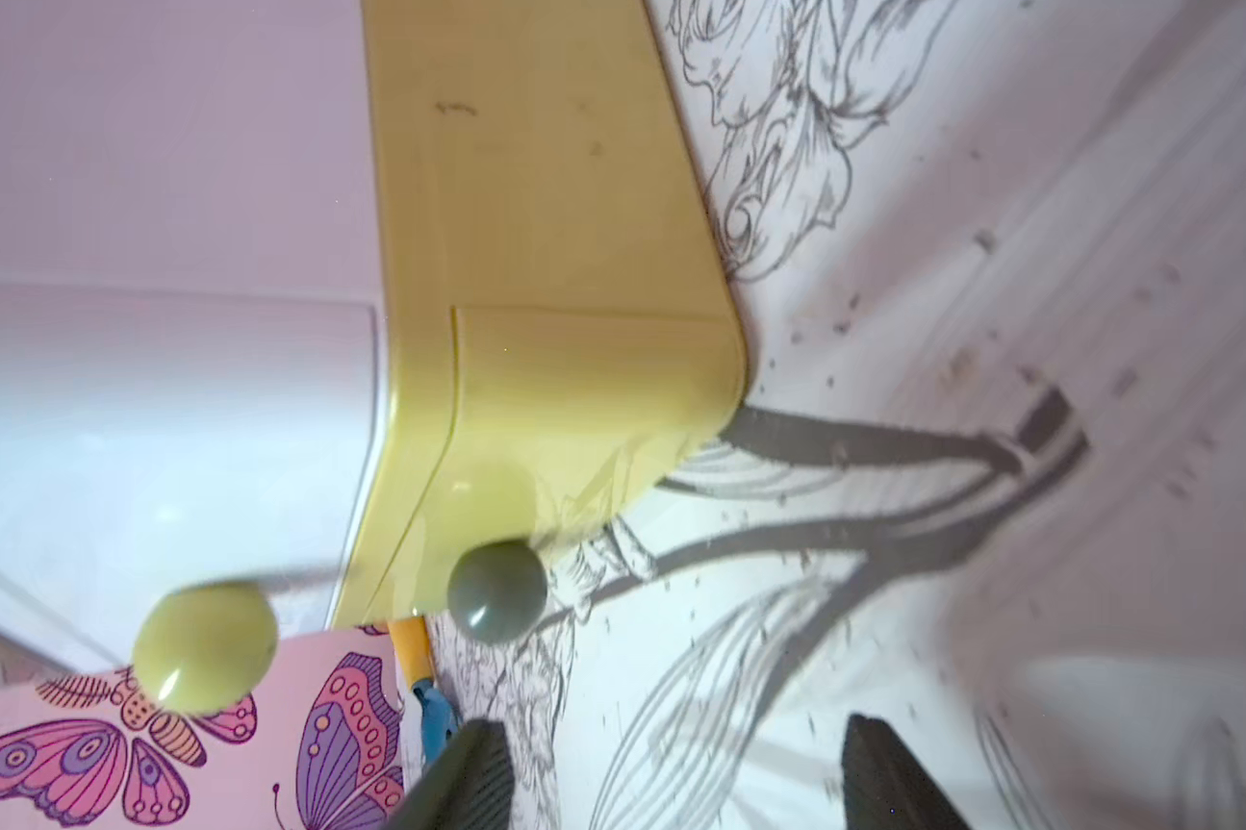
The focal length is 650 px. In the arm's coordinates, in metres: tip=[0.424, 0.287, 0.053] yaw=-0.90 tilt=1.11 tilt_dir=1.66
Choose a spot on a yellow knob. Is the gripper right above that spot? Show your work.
Yellow knob: at (200, 643)
Spot straight below the gripper: (877, 701)
Gap right in the picture ≈ -0.102 m
Gap up in the picture ≈ -0.002 m
Picture right, in the arm's axes = (cos(yaw), sin(yaw)) = (cos(-0.90), sin(-0.90)) = (0.622, -0.783)
Picture up, in the arm's axes = (-sin(yaw), cos(yaw)) = (0.783, 0.622)
Move = gap right × picture right + gap up × picture up = -0.102 × (0.622, -0.783) + (-0.002) × (0.783, 0.622) = (-0.065, 0.079) m
New position = tip + move = (0.424, 0.287) + (-0.065, 0.079) = (0.359, 0.366) m
Length of the move = √((-0.065)² + 0.079²) = 0.102 m
Lined up (within 0.02 m)? 0.102 ≥ 0.02, so no
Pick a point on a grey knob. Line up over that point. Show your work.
Grey knob: at (494, 591)
Spot straight below the gripper: (877, 701)
Gap right in the picture ≈ -0.097 m
Gap up in the picture ≈ 0.003 m
Picture right, in the arm's axes = (cos(yaw), sin(yaw)) = (cos(-0.90), sin(-0.90)) = (0.622, -0.783)
Picture up, in the arm's axes = (-sin(yaw), cos(yaw)) = (0.783, 0.622)
Move = gap right × picture right + gap up × picture up = -0.097 × (0.622, -0.783) + 0.003 × (0.783, 0.622) = (-0.058, 0.078) m
New position = tip + move = (0.424, 0.287) + (-0.058, 0.078) = (0.366, 0.365) m
Length of the move = √((-0.058)² + 0.078²) = 0.097 m
Lined up before moving (within 0.02 m)? 0.097 ≥ 0.02, so no
